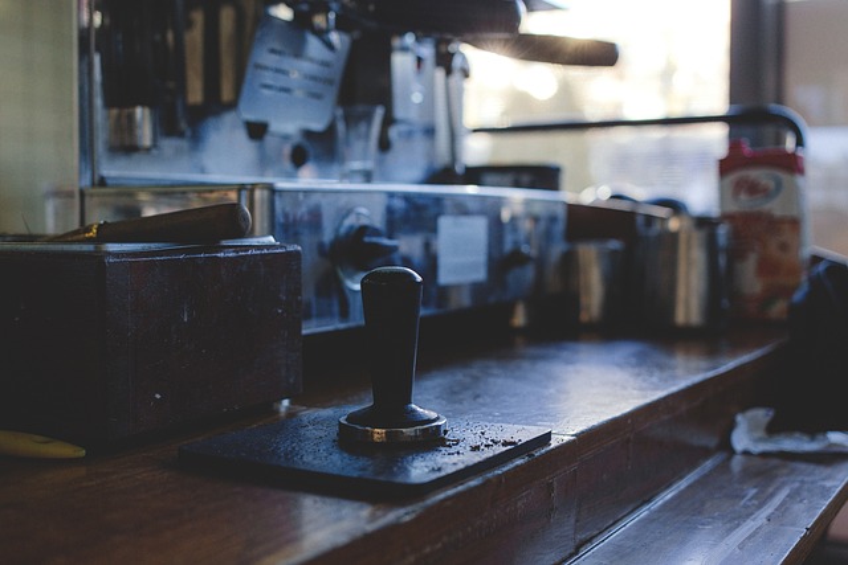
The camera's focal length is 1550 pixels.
[INFO] greater camera distance (the espresso tamper near (391, 363), the metal milk pitcher near (683, 274)): The metal milk pitcher.
[INFO] length (the black tamping mat near (359, 462)): 199 mm.
[INFO] distance between the metal milk pitcher near (683, 274) and the espresso tamper near (391, 363): 656 mm.
[INFO] the metal milk pitcher near (683, 274) physical width: 89 mm.
[INFO] depth order the glass cup near (358, 140) vs the black tamping mat near (359, 462) - farther: The glass cup.
[INFO] the glass cup near (358, 140) longest visible dimension: 70 mm.
